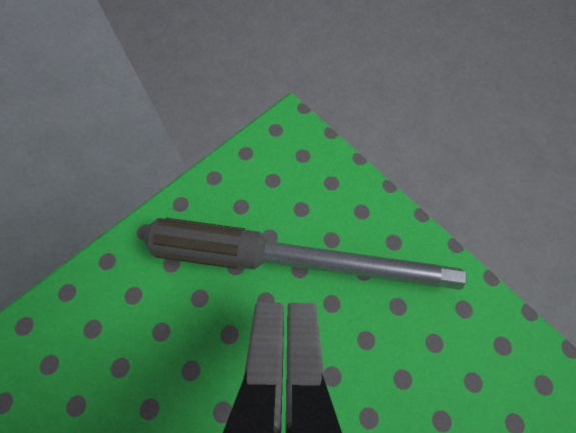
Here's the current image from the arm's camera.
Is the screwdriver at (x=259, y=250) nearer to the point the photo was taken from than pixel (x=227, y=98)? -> yes
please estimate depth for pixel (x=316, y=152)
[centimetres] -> 17.3 centimeters
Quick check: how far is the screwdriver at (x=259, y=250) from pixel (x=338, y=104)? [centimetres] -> 110.4 centimeters
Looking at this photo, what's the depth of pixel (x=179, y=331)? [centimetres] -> 14.5 centimeters
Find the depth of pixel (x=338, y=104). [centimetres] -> 116.7 centimeters
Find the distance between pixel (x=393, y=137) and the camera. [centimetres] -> 113.1 centimeters
